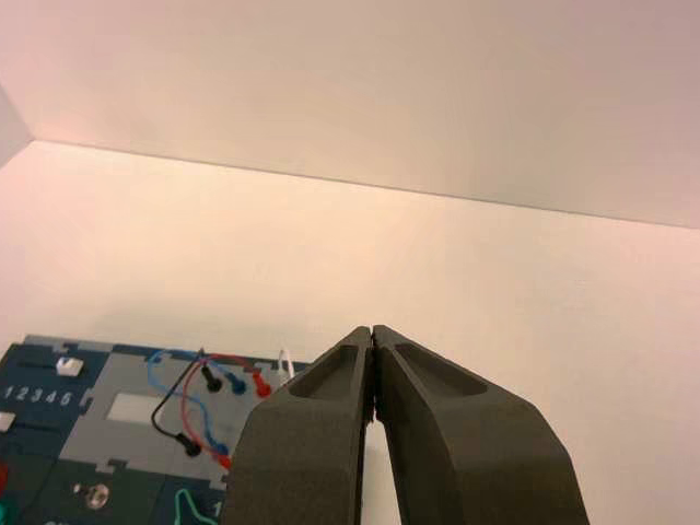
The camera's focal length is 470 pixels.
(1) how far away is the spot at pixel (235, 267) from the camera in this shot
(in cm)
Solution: 60.6 centimetres
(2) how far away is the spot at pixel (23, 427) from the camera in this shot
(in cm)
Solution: 39.6 centimetres
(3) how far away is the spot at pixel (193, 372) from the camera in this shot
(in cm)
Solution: 41.9 centimetres
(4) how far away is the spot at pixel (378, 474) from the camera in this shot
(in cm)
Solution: 41.9 centimetres
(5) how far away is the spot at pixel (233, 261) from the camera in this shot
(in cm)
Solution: 61.2 centimetres
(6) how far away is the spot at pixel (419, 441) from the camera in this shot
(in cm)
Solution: 8.7 centimetres
